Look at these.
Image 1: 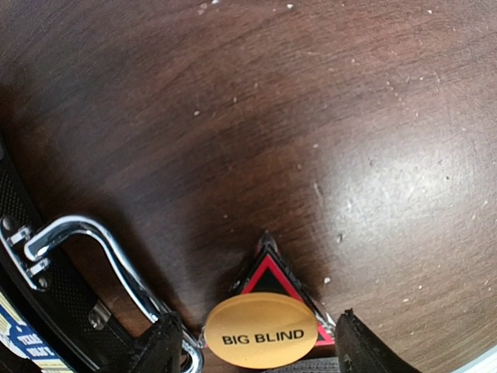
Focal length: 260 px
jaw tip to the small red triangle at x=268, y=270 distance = 0.025m
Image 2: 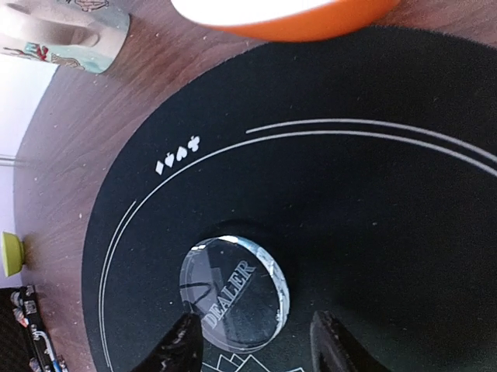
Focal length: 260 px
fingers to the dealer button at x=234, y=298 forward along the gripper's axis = 0.025m
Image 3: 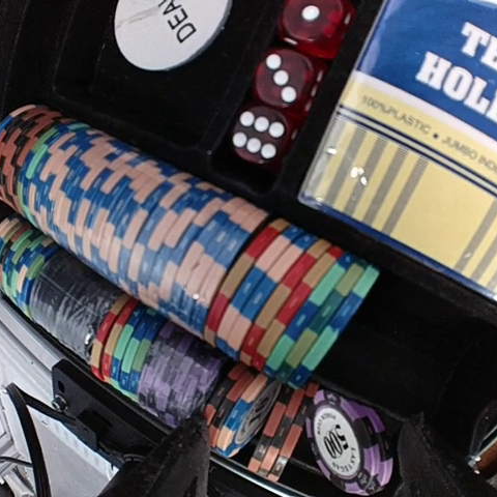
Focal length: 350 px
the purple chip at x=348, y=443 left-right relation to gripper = right
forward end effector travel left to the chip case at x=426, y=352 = 0.023m
